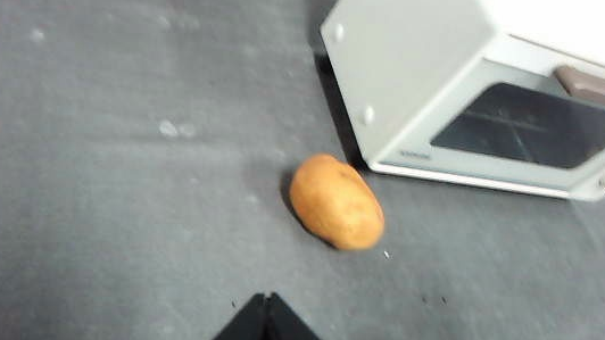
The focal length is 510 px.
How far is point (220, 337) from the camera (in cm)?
10.5
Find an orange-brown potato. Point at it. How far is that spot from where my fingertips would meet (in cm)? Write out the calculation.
Where the fingertips would meet: pixel (269, 330), depth ≈ 12.3 cm
Orange-brown potato: pixel (337, 206), depth ≈ 42.7 cm
Ahead = object depth − fingertip depth = 42.7 − 12.3 = 30.4 cm
Right of the fingertips ≈ 5.8 cm
Down from the fingertips ≈ -3.0 cm
Straight-line distance = √(ahead² + right² + down²) = √(30.4² + 5.8² + (-3.0)²) = 31.1 cm
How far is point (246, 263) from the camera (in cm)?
41.7
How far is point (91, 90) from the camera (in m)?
0.45
